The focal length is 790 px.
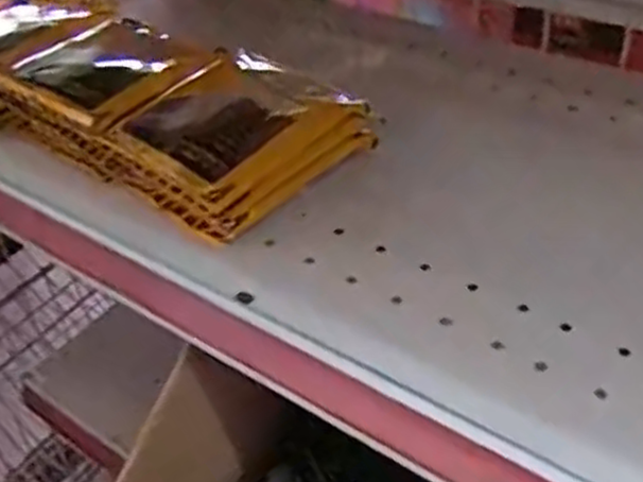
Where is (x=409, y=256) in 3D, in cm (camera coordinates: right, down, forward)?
(4.2, 0.7, 38.1)

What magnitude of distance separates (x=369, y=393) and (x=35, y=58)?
289 millimetres

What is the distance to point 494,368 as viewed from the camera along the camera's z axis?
12.94 inches

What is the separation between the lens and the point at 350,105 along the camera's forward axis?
0.417 m

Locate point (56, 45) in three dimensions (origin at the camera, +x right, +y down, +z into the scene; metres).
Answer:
(-0.162, -0.120, 0.473)

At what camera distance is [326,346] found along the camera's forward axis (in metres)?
0.342

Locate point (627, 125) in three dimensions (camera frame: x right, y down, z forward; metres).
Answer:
(0.178, -0.067, 0.458)

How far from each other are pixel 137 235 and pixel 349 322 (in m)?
0.129

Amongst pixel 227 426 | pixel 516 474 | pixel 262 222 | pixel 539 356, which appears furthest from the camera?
pixel 227 426

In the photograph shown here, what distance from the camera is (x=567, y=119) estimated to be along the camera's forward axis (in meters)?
0.478

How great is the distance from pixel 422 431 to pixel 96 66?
278 mm

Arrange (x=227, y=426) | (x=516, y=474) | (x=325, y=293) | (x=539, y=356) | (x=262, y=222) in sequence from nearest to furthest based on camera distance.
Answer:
1. (x=516, y=474)
2. (x=539, y=356)
3. (x=325, y=293)
4. (x=262, y=222)
5. (x=227, y=426)

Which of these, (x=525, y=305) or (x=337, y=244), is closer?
(x=525, y=305)

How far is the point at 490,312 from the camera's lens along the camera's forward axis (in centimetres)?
35.2

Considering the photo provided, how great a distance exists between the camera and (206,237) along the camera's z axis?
0.397 meters

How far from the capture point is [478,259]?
0.377 meters

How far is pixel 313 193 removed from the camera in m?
0.414

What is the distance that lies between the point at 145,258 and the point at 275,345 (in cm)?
8.9

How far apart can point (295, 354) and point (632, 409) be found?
0.139m

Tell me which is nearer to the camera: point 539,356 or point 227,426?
point 539,356

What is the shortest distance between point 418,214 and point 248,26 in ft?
1.187

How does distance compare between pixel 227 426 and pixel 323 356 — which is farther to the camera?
pixel 227 426

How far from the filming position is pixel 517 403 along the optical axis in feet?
1.038
